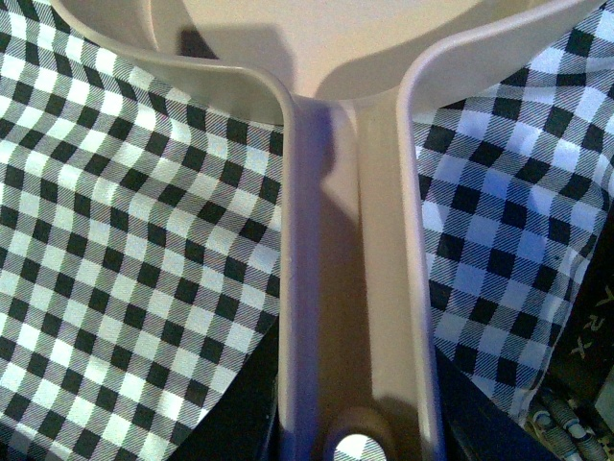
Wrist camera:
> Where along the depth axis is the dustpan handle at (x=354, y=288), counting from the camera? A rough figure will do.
4 inches
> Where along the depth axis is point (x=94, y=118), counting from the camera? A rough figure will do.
7 inches
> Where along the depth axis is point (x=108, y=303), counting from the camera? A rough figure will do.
7 inches
